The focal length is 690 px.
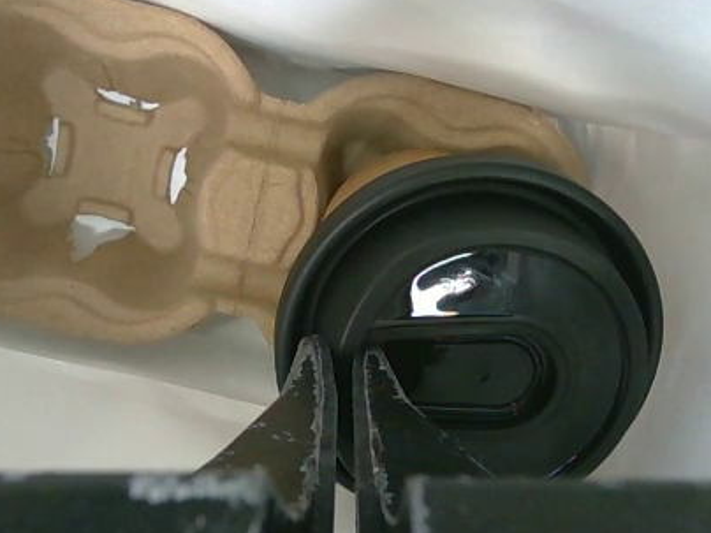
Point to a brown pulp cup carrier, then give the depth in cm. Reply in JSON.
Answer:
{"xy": [65, 173], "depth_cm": 22.2}

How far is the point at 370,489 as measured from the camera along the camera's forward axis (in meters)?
0.073

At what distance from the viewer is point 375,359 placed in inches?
5.11

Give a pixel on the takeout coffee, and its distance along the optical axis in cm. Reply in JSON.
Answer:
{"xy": [488, 313], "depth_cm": 14.0}

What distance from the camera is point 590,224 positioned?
0.475 ft

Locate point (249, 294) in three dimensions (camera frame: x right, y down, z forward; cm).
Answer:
(-3.5, 0.9, 22.7)

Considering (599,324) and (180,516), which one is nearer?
(180,516)

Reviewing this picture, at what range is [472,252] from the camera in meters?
0.134

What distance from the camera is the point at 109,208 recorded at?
8.94 inches

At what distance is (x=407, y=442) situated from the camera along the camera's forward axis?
0.090 metres

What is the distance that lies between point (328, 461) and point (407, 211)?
0.212ft

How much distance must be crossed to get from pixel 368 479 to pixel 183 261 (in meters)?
0.166

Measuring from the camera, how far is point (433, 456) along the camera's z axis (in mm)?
85

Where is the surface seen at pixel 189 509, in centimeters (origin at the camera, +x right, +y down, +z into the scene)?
(-0.8, 1.2, 3.3)

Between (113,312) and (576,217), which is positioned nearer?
(576,217)

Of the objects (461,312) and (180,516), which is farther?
(461,312)

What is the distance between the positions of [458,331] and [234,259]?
108mm

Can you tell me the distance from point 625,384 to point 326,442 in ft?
0.273

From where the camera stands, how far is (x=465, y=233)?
133 mm
